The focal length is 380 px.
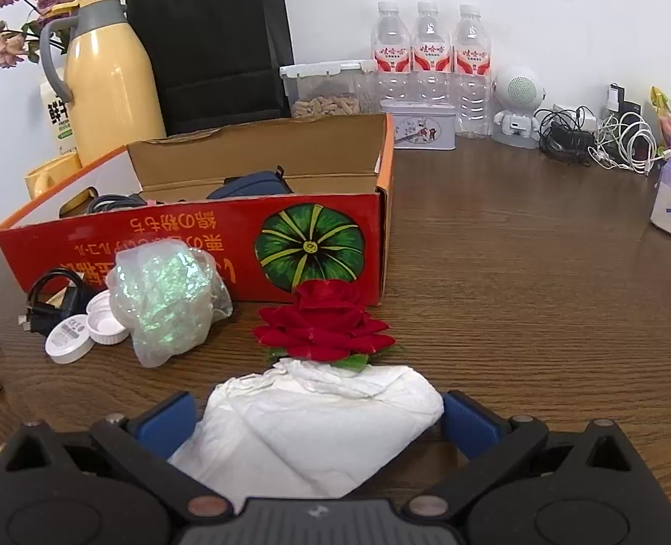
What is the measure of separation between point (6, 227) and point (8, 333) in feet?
0.325

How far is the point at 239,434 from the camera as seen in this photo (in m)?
0.121

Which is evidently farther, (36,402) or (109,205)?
(109,205)

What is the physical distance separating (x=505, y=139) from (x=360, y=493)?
23.05 inches

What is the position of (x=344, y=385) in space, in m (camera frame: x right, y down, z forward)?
(0.003, 0.042, 0.137)

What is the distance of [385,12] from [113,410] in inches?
24.11

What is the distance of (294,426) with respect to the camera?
121 mm

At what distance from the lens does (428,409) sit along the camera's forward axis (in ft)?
0.406

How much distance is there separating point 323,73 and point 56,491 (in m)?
0.511

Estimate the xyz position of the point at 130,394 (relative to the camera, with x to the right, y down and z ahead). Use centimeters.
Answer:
(-10.8, 6.3, 17.0)

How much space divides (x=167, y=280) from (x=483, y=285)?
7.34 inches

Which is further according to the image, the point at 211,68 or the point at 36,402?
the point at 211,68

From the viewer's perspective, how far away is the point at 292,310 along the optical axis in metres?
0.169

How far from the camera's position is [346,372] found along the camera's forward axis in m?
0.149

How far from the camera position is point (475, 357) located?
18.0 cm

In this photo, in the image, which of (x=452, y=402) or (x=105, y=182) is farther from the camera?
(x=105, y=182)

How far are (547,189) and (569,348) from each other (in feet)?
0.871

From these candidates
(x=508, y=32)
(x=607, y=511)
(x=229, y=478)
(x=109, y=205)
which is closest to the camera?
(x=607, y=511)

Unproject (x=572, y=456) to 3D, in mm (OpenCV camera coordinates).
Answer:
(54, 39, 64)

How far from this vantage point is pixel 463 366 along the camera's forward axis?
0.576ft

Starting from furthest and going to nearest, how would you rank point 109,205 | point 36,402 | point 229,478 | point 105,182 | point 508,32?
point 508,32 → point 105,182 → point 109,205 → point 36,402 → point 229,478

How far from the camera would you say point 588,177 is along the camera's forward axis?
42.1 centimetres

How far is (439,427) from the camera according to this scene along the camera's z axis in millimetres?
136
